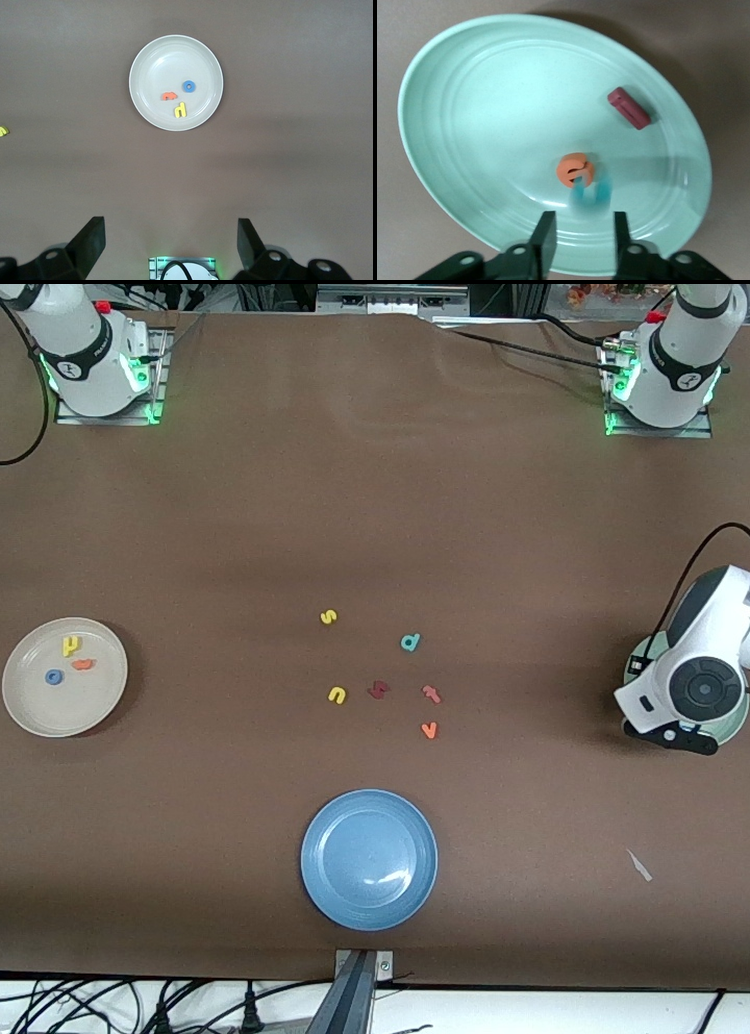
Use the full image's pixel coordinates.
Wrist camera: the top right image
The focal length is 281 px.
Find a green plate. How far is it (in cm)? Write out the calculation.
Position in the image: (477, 89)
Endpoints: (401, 85), (708, 203)
Span in the image = sqrt((708 - 401)^2 + (203 - 85)^2) = 329 px
Real span: about 18.6 cm
Distance from the camera = focal length * real span / span in the image = 281 * 18.6 / 329 = 15.9 cm
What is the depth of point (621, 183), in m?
0.19
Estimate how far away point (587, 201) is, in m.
0.20
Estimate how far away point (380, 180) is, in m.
0.25
